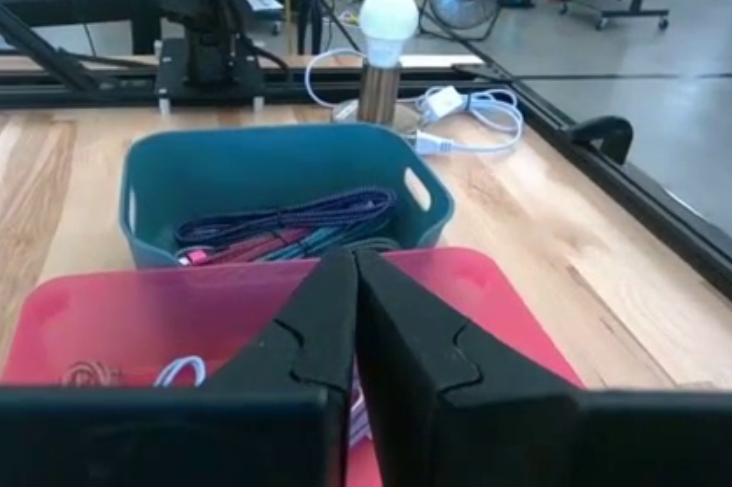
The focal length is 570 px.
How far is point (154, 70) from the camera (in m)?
0.681
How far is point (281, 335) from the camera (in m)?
0.070
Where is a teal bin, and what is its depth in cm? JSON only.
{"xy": [200, 172], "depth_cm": 42.2}
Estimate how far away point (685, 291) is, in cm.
40.7
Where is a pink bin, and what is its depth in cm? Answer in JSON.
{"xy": [111, 323], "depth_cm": 30.4}
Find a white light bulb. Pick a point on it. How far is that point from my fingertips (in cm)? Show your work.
Where the fingertips would meet: pixel (355, 269), depth ~ 10.9 cm
White light bulb: pixel (391, 14), depth ~ 53.8 cm
Forward = object depth - fingertip depth = 53.8 - 10.9 = 42.9 cm
Right of the fingertips ~ 7.5 cm
Down from the fingertips ~ -16.7 cm
Straight-line distance = sqrt(forward**2 + right**2 + down**2) = sqrt(42.9**2 + 7.5**2 + (-16.7)**2) = 46.6 cm
